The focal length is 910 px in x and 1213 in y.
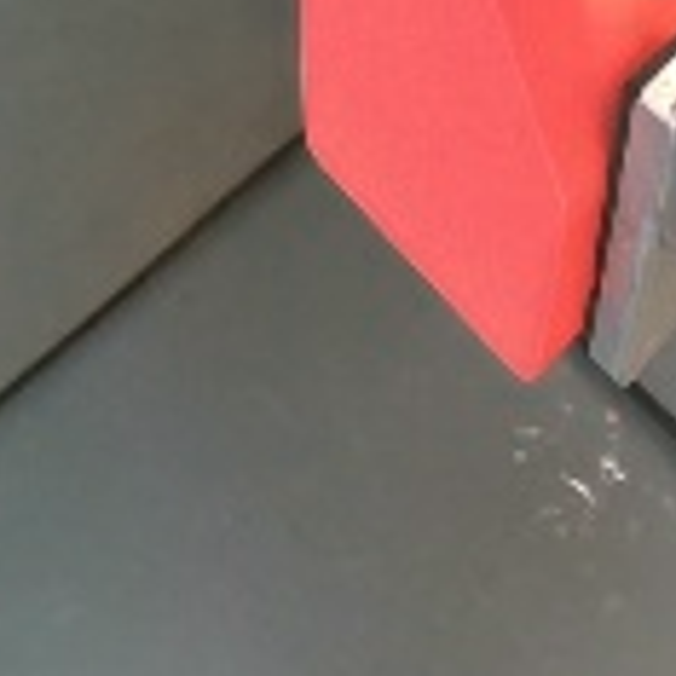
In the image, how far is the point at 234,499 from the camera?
1.131 ft

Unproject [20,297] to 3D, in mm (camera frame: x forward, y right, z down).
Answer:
(360, -120, -11)

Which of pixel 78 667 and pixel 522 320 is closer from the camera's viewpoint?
pixel 522 320

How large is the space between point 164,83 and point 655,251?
0.977 feet

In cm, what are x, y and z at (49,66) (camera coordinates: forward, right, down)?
(35.8, -10.8, -7.7)

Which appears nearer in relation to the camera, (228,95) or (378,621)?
(378,621)

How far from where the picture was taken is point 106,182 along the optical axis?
1.223ft

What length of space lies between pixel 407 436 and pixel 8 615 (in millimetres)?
151

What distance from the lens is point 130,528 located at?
0.34 m

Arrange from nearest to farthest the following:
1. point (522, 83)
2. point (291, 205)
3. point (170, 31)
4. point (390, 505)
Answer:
point (522, 83) < point (390, 505) < point (170, 31) < point (291, 205)

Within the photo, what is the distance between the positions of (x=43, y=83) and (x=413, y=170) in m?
0.26

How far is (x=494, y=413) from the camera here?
0.36 metres

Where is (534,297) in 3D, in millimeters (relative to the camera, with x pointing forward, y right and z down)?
(123, 27, -4)

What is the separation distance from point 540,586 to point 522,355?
0.21 meters

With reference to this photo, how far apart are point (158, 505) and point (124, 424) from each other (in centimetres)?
3.1

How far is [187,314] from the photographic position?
0.38m

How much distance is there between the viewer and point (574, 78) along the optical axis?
11.6 centimetres

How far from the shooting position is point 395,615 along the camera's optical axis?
1.059 ft

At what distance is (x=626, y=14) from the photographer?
0.12m

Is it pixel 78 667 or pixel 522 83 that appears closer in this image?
pixel 522 83

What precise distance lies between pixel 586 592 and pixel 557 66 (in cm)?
23.9

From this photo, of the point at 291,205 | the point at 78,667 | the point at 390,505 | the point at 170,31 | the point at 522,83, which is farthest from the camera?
the point at 291,205

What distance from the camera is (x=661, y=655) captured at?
12.32 inches
